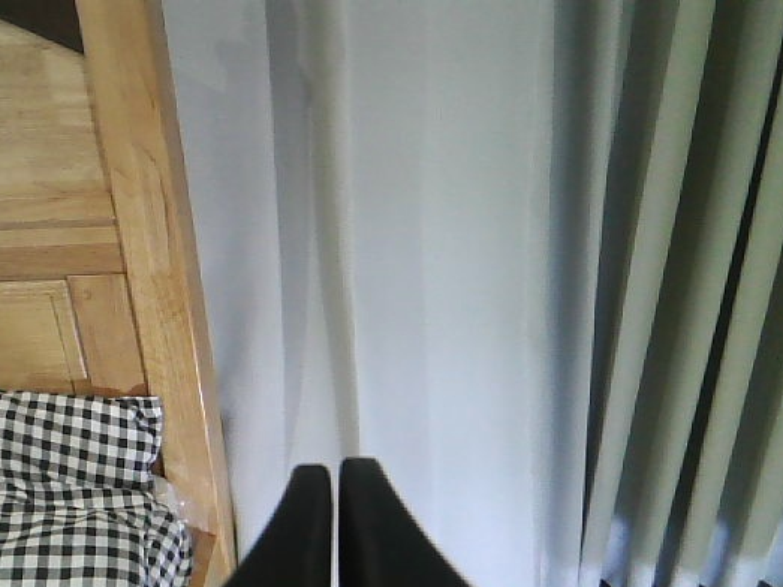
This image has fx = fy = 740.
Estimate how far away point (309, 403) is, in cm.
94.2
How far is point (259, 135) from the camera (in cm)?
85.0
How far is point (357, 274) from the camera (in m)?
0.824
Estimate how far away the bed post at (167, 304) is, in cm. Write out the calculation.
Real size ≈ 7.6 cm
Endpoints: (133, 310), (203, 299)
Size in the image = √((203 - 133)² + (310 - 299)²) = 71 px
Depth = focal length × real size / size in the image = 740 × 7.6 / 71 = 79.2 cm
